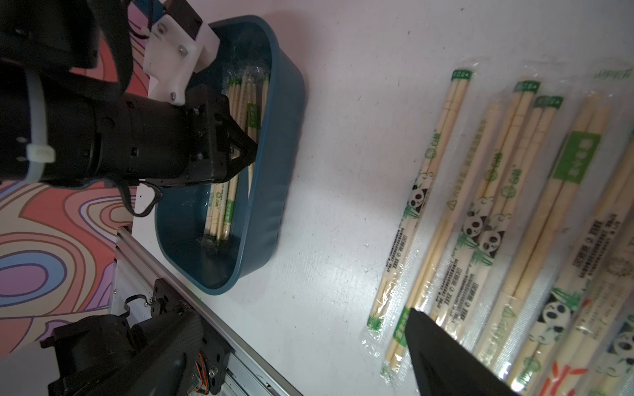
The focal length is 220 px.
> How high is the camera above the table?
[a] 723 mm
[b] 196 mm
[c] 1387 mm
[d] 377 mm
[b] 196 mm
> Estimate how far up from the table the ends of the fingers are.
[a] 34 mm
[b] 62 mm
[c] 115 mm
[c] 115 mm
